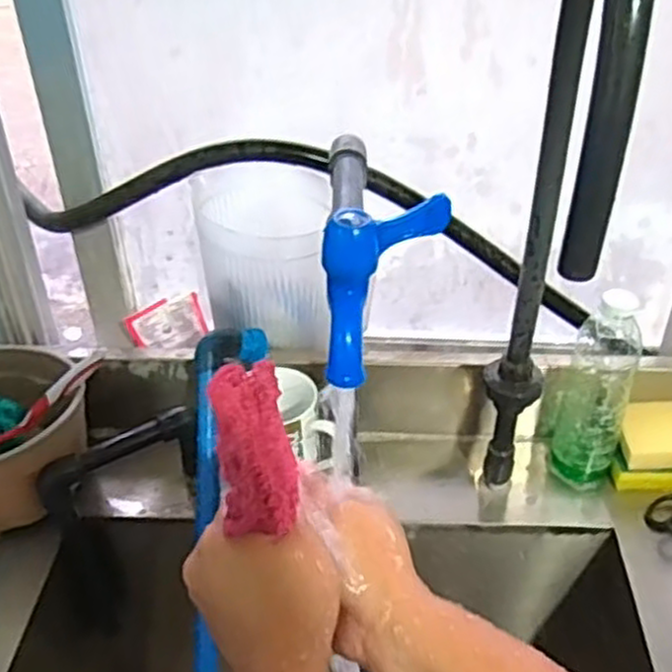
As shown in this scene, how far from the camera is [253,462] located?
0.379 metres

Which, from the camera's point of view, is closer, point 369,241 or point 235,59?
point 369,241

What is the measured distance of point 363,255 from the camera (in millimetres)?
388

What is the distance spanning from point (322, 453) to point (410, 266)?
0.253m

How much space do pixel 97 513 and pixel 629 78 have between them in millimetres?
631

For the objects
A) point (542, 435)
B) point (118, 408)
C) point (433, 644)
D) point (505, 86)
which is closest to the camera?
point (433, 644)

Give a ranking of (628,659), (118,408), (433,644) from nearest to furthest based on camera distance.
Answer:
(433,644) → (628,659) → (118,408)

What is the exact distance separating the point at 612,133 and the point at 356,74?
439mm

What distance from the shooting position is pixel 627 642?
2.104 ft

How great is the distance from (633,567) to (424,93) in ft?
1.595

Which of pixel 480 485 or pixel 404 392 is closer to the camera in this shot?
pixel 480 485

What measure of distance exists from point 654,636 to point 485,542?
0.589ft

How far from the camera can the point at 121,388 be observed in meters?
0.961

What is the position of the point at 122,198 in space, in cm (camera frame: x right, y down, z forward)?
(-22.0, -14.2, 80.8)

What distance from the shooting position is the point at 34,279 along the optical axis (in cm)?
89.9

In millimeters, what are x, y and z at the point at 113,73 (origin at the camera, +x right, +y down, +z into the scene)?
(-213, -253, 755)

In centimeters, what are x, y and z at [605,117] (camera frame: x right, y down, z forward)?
(12.0, -9.7, 33.6)

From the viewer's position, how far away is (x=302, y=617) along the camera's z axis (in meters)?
0.376

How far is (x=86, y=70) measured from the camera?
755 mm

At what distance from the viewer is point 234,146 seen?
76.1 centimetres

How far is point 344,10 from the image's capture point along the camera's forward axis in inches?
27.66

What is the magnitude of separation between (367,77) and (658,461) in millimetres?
466

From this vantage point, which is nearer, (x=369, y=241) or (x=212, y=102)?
(x=369, y=241)
